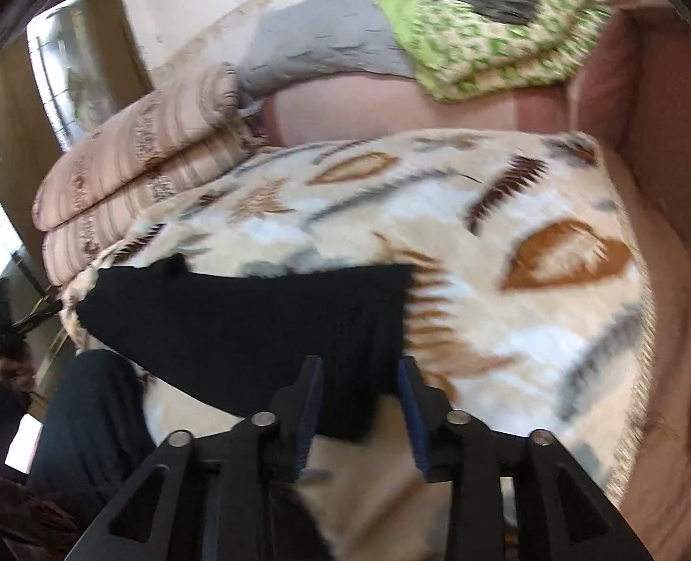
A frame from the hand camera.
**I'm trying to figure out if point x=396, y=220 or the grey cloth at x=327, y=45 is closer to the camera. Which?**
Point x=396, y=220 is closer to the camera.

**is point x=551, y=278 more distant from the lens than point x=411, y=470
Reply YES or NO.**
YES.

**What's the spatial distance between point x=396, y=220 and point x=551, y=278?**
It's about 16.4 cm.

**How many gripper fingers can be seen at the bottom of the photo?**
Two gripper fingers can be seen.

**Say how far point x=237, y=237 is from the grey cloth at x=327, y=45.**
About 53.3 cm apart.

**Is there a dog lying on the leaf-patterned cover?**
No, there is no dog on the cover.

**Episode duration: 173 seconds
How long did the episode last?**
173 seconds

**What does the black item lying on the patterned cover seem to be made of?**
It seems to be made of fabric.

